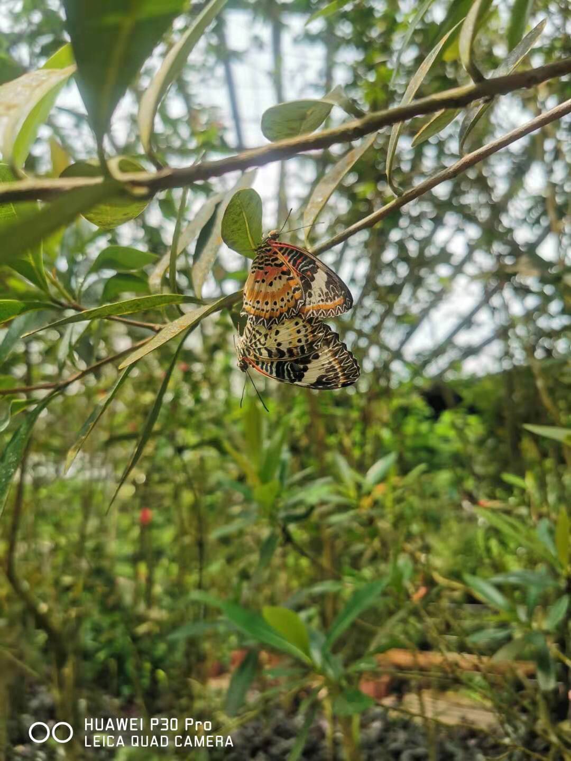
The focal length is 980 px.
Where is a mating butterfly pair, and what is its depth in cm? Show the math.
Pixel: (294, 319)
Endpoints: (269, 233), (315, 387)
Span in the image = √((315 − 269)² + (387 − 233)²) = 161 px
Physical span ≈ 6.6 cm
Depth = focal length × physical span ÷ span in the image = 980 × 6.6 ÷ 161 = 40.2 cm
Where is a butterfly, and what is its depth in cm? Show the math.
Pixel: (297, 354)
Endpoints: (238, 340), (359, 369)
Span in the image = √((359 − 238)² + (369 − 340)²) = 124 px
Physical span ≈ 5.2 cm
Depth = focal length × physical span ÷ span in the image = 980 × 5.2 ÷ 124 = 41.1 cm
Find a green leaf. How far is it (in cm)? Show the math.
Pixel: (407, 100)
Endpoints: (387, 182), (459, 22)
Span in the image = √((459 − 387)² + (182 − 22)²) = 175 px
Physical span ≈ 7.0 cm
Depth = focal length × physical span ÷ span in the image = 980 × 7.0 ÷ 175 = 39.2 cm
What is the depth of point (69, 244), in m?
0.533
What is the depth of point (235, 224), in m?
0.393
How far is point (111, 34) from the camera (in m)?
0.266
